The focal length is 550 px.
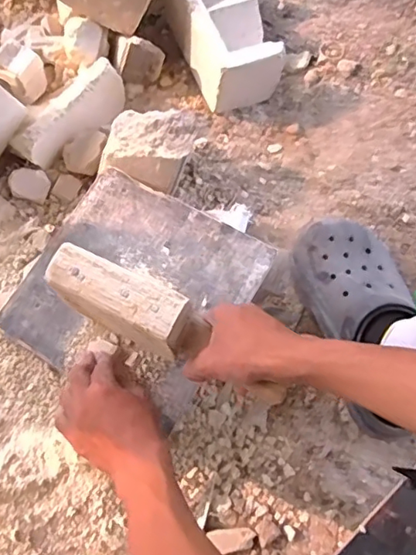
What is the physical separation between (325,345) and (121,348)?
0.802 feet

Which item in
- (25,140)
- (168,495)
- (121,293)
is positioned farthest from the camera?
(25,140)

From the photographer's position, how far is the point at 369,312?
2.009 feet

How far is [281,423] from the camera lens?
66.5 cm

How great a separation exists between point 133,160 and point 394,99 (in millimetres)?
407

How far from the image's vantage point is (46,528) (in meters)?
0.566

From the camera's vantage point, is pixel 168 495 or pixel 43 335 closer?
pixel 168 495

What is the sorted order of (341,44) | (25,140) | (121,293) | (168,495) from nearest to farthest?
(168,495) → (121,293) → (25,140) → (341,44)

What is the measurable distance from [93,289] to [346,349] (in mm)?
236

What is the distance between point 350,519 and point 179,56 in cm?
68.6

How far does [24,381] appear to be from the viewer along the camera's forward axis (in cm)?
60.3

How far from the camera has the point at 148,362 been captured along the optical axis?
1.976ft

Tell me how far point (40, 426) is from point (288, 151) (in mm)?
497

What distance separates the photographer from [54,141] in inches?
28.01

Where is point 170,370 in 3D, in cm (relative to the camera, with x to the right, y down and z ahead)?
(-4.2, 10.2, 60.4)

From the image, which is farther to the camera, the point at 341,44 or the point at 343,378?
the point at 341,44

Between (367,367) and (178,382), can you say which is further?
(178,382)

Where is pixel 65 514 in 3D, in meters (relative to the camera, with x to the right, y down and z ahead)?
(-0.151, 0.249, 0.573)

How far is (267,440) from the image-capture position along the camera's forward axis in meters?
0.659

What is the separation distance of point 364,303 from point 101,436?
31.6 cm

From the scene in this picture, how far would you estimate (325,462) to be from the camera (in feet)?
2.123

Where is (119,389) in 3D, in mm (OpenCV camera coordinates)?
(-84, 105, 516)

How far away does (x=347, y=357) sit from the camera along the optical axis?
1.431ft
